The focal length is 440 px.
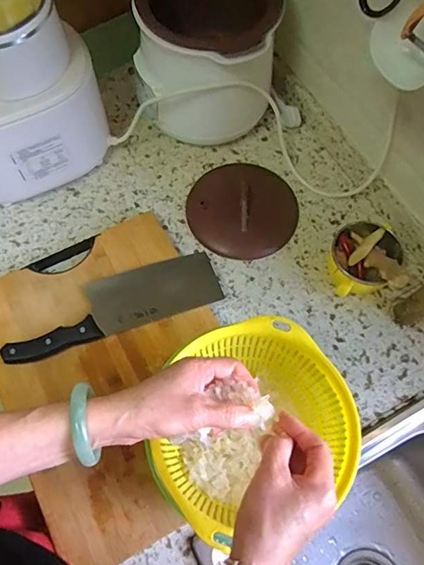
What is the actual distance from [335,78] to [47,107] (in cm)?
42.5

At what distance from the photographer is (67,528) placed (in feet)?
1.595

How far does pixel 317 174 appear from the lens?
730mm

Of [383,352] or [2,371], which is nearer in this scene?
[2,371]

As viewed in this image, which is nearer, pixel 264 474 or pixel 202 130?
pixel 264 474

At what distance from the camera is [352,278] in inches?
24.18

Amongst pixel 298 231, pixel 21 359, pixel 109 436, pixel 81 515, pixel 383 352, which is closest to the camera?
pixel 109 436

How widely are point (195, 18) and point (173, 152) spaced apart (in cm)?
19.9

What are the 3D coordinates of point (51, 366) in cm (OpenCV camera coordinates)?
(-20.8, 10.9, 56.1)

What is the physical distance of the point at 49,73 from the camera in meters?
0.558

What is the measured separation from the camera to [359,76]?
25.46 inches

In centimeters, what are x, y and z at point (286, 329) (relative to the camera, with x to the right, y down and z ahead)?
(8.3, 5.3, 49.8)

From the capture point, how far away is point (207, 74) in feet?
1.970

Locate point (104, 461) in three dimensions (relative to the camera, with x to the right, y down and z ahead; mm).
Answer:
(-128, 213, 515)

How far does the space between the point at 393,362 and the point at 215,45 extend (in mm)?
476

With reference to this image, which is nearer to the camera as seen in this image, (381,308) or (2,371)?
(2,371)

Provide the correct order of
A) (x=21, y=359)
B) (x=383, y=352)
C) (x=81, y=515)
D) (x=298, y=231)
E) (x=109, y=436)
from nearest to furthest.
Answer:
(x=109, y=436) → (x=81, y=515) → (x=21, y=359) → (x=383, y=352) → (x=298, y=231)

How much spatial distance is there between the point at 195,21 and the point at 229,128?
159 mm

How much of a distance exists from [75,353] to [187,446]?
192 millimetres

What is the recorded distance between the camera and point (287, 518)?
1.087ft

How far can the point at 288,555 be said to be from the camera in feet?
1.073

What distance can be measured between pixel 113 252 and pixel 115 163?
0.180 m

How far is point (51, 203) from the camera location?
68.8cm
